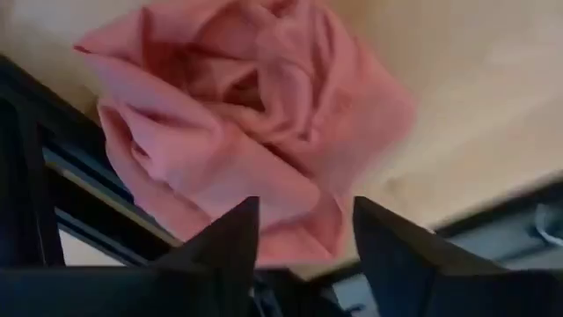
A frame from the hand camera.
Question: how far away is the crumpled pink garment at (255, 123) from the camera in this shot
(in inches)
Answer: roughly 4.7 in

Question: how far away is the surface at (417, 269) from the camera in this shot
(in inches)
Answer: roughly 2.6 in

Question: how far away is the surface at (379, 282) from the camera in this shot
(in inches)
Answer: roughly 3.3 in

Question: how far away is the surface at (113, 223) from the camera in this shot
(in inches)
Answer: roughly 7.4 in

